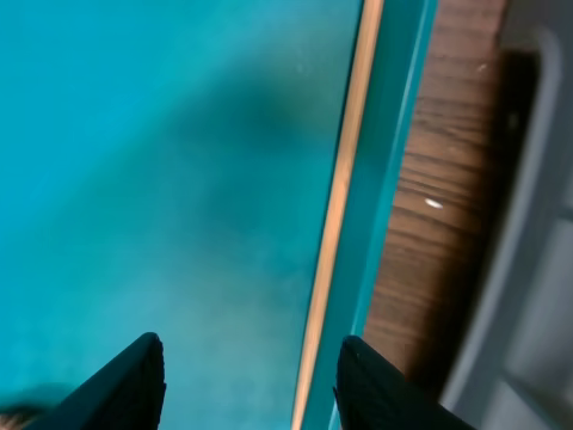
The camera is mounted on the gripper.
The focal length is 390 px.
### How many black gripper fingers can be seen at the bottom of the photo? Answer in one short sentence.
There are two black gripper fingers.

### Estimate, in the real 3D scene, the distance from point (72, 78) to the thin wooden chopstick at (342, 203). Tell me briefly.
They're about 11.8 cm apart.

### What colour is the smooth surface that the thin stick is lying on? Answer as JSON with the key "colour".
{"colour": "teal"}

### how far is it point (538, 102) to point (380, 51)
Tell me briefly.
It's about 5.5 cm.

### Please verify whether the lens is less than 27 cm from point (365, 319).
Yes.

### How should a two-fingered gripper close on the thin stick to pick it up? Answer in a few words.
Across its narrow width, gently

